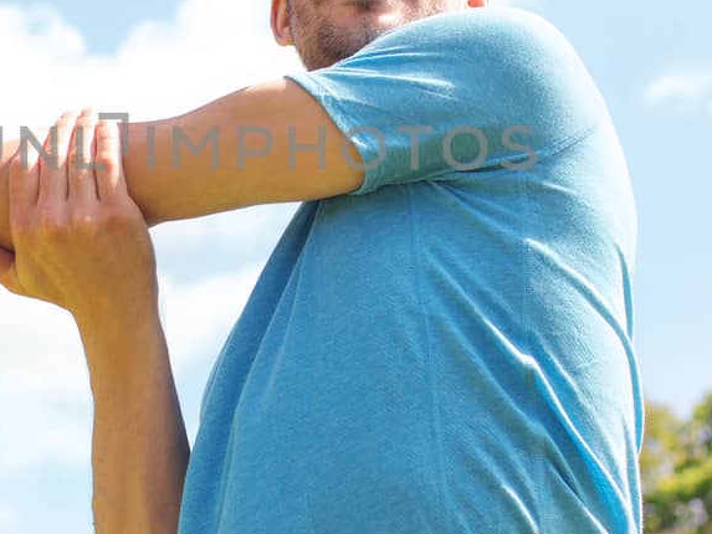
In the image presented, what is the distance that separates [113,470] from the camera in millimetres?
1920

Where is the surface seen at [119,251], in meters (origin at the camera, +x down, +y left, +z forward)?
(-0.02, 0.34, 1.93)

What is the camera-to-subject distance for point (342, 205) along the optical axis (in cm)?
188

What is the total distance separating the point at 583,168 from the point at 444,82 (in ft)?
0.78

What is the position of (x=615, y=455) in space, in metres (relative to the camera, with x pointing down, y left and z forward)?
(0.23, -0.31, 1.73)

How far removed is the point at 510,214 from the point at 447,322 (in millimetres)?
220

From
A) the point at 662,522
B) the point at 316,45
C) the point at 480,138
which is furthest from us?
the point at 662,522

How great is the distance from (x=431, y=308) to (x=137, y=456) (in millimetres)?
510

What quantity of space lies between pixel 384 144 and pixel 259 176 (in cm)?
18

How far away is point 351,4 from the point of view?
86.3 inches

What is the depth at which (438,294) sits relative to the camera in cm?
168

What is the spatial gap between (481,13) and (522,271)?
1.42ft

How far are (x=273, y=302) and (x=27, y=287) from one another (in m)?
0.39

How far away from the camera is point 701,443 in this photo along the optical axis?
3916 centimetres

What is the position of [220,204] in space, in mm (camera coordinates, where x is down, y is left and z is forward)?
(-90, 192, 1914)

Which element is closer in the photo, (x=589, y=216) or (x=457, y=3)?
(x=589, y=216)

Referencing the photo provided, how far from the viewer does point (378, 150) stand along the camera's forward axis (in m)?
1.81

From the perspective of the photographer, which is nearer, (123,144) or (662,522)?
(123,144)

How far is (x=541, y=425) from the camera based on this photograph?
162 centimetres

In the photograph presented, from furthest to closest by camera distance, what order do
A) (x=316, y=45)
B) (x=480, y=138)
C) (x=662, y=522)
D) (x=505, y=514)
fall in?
(x=662, y=522)
(x=316, y=45)
(x=480, y=138)
(x=505, y=514)

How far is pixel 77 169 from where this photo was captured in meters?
1.97

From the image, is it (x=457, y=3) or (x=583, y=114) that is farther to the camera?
(x=457, y=3)

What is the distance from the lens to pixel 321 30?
2.22m
